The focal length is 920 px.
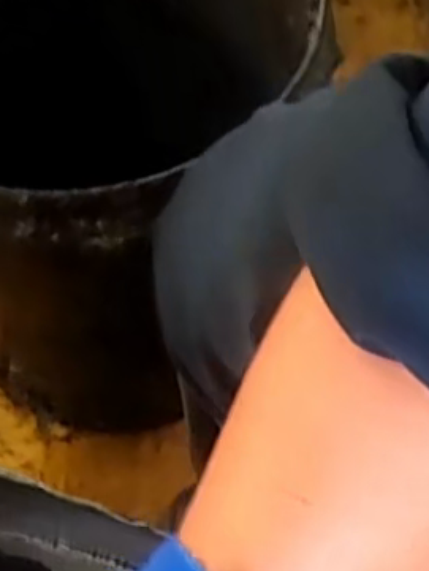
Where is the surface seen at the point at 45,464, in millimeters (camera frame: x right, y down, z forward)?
(-140, 148, 751)

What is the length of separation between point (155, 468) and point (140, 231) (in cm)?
33.1

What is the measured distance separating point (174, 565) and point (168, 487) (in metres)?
0.512

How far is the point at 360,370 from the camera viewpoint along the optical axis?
0.732 feet

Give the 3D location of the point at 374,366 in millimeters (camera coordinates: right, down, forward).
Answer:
(39, 20, 222)

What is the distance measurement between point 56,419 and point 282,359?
55.5cm

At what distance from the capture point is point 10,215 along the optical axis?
0.471 meters

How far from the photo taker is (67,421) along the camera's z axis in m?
0.761

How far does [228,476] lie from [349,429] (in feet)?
0.120

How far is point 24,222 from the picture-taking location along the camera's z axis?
0.470 meters

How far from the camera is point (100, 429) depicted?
765 millimetres

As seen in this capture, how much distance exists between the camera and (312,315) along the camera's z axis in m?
0.234

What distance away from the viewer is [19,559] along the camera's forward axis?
0.429 meters

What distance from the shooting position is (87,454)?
76.0 centimetres

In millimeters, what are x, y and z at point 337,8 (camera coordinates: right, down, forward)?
(134, -298, 1022)

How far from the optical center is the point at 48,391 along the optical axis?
0.712 metres
